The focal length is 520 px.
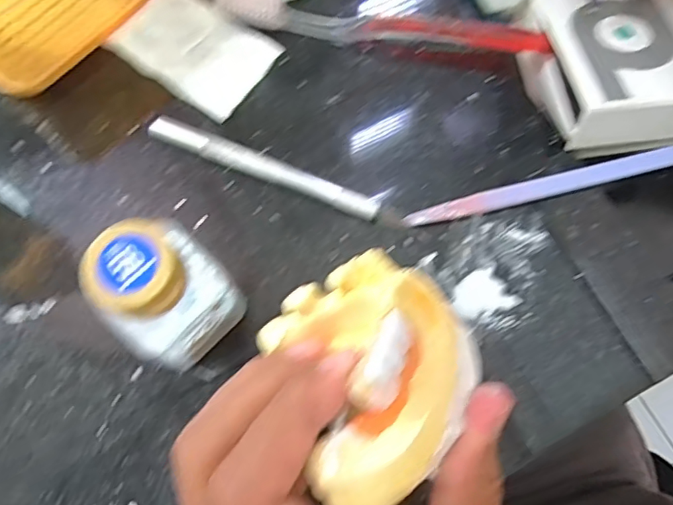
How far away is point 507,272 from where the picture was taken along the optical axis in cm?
24.0

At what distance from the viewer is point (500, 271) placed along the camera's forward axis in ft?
0.787

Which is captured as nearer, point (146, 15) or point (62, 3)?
point (62, 3)

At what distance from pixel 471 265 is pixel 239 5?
174 mm

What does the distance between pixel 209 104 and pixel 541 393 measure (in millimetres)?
206

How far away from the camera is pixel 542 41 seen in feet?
0.863

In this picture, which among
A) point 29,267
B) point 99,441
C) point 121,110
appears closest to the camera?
point 99,441

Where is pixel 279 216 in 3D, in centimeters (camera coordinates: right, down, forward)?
(-2.7, -1.7, 24.7)

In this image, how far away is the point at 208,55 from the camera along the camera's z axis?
0.893 feet

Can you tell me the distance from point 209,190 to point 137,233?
8.7 cm

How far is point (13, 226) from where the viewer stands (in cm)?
24.6

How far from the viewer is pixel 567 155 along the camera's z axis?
25.6 cm

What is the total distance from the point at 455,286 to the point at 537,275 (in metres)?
0.038

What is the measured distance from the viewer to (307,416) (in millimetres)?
121

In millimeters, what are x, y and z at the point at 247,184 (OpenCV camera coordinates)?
(-42, -32, 252)

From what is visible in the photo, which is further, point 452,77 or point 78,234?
point 452,77

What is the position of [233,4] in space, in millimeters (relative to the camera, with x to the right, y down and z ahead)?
(-52, -126, 272)

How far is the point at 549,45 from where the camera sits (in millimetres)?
262

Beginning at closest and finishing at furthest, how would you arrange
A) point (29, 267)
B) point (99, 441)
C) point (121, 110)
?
point (99, 441), point (29, 267), point (121, 110)

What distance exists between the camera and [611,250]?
243 mm

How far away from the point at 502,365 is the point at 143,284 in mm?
152

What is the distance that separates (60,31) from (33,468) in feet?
0.653

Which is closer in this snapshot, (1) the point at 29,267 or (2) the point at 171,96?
(1) the point at 29,267
